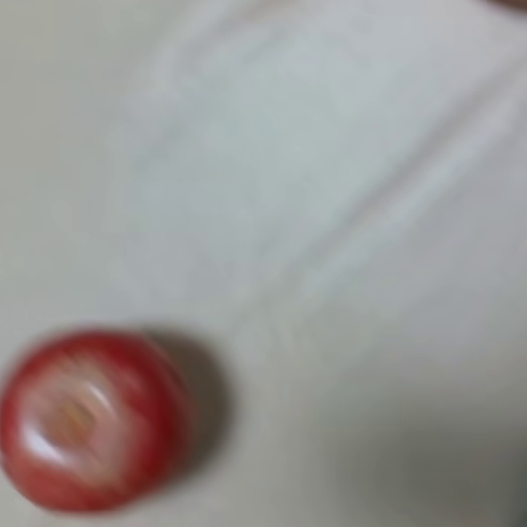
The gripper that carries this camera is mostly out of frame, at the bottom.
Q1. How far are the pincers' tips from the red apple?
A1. ~17.1 cm

